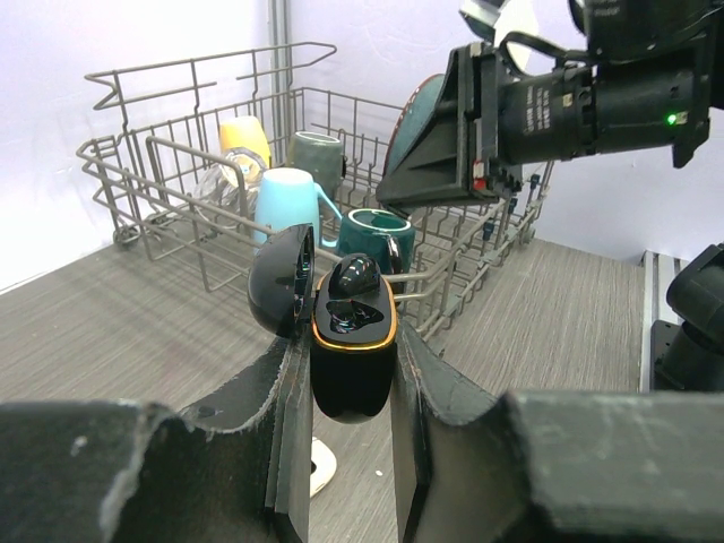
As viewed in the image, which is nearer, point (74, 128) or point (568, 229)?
point (74, 128)

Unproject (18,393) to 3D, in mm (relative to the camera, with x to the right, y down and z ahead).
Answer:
(-325, 113, 415)

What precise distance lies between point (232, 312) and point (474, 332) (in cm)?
29.0

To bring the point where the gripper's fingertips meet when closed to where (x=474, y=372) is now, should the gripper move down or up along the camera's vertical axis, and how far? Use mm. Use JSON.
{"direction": "down", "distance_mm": 87}

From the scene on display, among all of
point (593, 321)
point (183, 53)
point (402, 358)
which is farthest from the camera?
point (183, 53)

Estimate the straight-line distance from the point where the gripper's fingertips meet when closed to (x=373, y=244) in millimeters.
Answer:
309

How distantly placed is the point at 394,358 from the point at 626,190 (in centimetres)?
71.3

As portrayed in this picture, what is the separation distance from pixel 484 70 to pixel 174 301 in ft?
1.429

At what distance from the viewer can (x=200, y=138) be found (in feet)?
2.287

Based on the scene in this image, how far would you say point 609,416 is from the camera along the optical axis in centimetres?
3.3

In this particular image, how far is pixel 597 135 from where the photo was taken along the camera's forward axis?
27.0 centimetres

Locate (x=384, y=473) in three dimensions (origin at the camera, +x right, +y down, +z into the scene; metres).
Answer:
(0.017, 0.166, 0.369)

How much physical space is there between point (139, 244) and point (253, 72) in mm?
348

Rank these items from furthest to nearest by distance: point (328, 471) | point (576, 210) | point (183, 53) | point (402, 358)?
1. point (576, 210)
2. point (183, 53)
3. point (328, 471)
4. point (402, 358)

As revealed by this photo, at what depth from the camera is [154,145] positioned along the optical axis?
0.636 metres

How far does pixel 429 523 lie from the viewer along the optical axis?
7.1cm

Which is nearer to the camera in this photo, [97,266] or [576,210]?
[97,266]

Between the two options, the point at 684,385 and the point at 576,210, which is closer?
the point at 684,385

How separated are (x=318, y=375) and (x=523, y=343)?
445 millimetres

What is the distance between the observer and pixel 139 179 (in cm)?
49.3

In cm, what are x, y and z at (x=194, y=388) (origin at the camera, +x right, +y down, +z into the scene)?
(-16.6, 11.2, 43.3)

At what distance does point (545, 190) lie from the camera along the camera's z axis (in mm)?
676

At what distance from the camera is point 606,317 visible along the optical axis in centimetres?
56.3

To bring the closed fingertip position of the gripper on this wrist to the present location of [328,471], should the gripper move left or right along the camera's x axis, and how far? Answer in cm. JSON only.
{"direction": "left", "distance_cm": 2.4}

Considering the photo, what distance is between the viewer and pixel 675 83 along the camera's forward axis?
241mm

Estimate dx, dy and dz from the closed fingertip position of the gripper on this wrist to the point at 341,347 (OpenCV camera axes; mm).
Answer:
(-2, 0, -39)

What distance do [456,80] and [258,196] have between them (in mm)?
295
